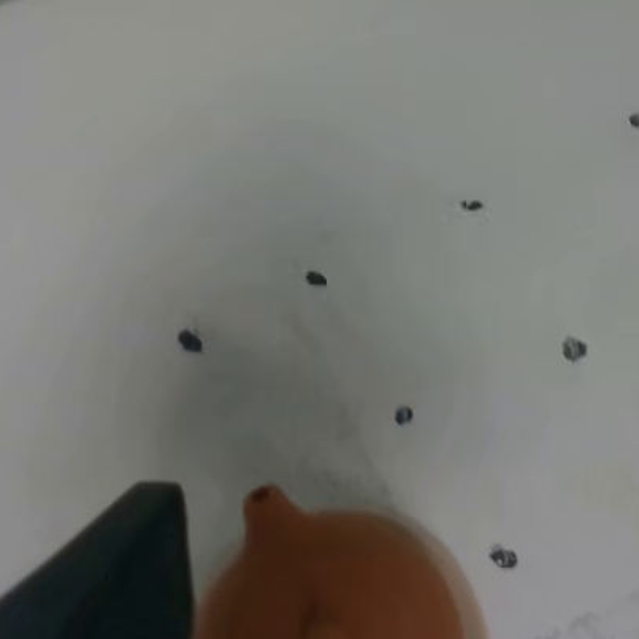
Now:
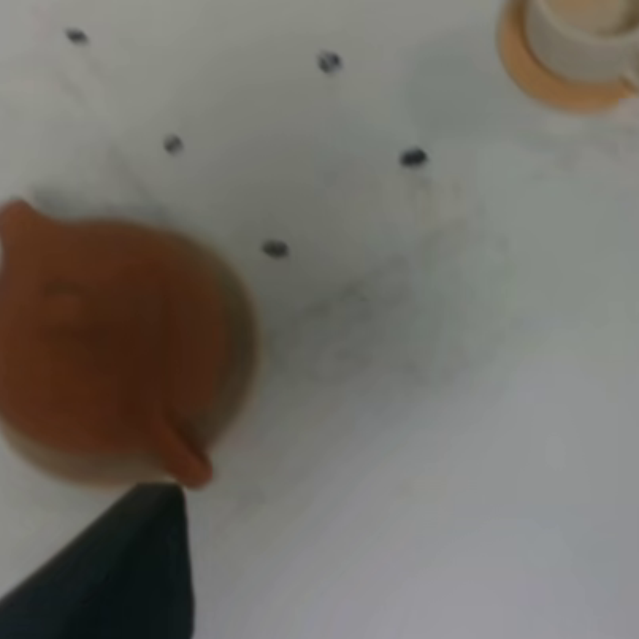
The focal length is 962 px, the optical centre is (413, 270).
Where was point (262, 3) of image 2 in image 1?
[508, 276]
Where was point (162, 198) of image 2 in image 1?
[387, 475]
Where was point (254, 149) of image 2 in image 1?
[488, 435]
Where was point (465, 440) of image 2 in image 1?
out of view
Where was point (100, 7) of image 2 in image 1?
[343, 253]
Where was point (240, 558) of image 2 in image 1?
out of view
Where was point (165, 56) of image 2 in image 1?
[404, 316]
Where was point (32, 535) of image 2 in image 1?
out of view
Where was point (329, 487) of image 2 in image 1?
out of view
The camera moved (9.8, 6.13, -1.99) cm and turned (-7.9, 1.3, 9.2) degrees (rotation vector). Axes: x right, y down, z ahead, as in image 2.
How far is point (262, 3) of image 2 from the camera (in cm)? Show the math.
In image 1: (508, 276)
Lens distortion: small
Without the rotation = (508, 276) rotated by (7.9, -1.3, -9.2) degrees = (476, 130)
Disparity in x = 476 − 262 = 214 px
Pixels from centre = 476 − 413 = 63 px
Depth = (focal length × move right − pixels from centre × move ahead) / disparity = (962 × 9.8 − 63 × (-1.99)) / 214 = (9427.6 − (-125.37)) / 214 = 9552.97 / 214 = 44.6 cm
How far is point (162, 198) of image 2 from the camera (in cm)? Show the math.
In image 1: (387, 475)
Lens distortion: small
Without the rotation = (387, 475) rotated by (7.9, -1.3, -9.2) degrees = (388, 343)
Disparity in x = 388 − 162 = 226 px
Pixels from centre = 388 − 413 = -25 px
Depth = (focal length × move right − pixels from centre × move ahead) / disparity = (962 × 9.8 − (-25) × (-1.99)) / 226 = (9427.6 − 49.75) / 226 = 9377.85 / 226 = 41.5 cm
